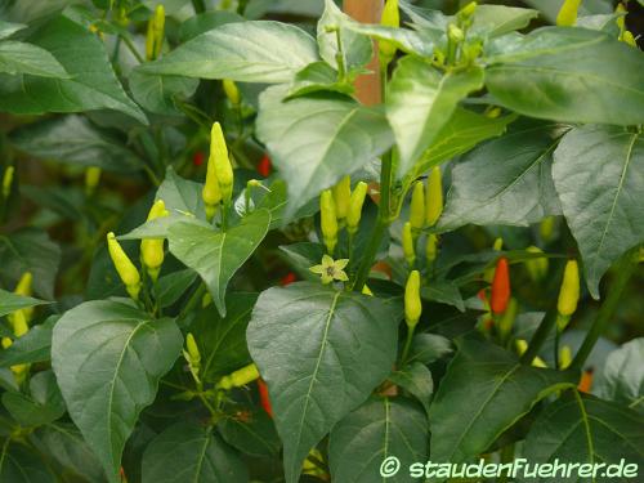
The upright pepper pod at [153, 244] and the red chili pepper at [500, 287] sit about 162 mm from each other.
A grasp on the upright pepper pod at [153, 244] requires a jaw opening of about 9 mm.
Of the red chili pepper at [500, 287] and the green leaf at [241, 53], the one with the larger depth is the red chili pepper.
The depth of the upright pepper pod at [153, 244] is 635 mm.
